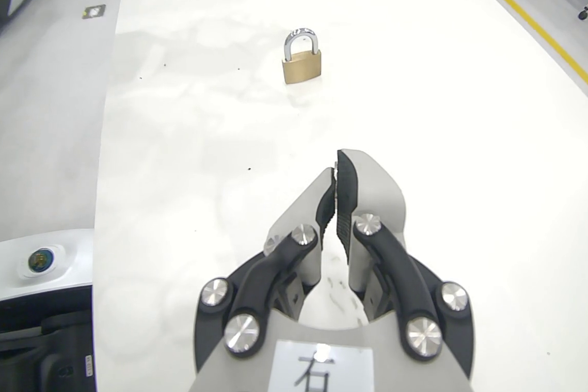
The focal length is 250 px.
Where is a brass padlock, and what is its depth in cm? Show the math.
Location: (303, 65)
Edges: (297, 29), (304, 80)
Span in the image = √((304 - 297)² + (80 - 29)²) = 51 px
True span ≈ 5.7 cm
Distance = focal length × true span / span in the image = 250 × 5.7 / 51 = 27.9 cm
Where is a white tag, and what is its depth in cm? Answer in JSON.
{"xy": [88, 359], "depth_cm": 46.2}
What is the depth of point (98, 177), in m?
0.23
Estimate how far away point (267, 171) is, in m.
0.24
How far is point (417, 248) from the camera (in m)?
0.21
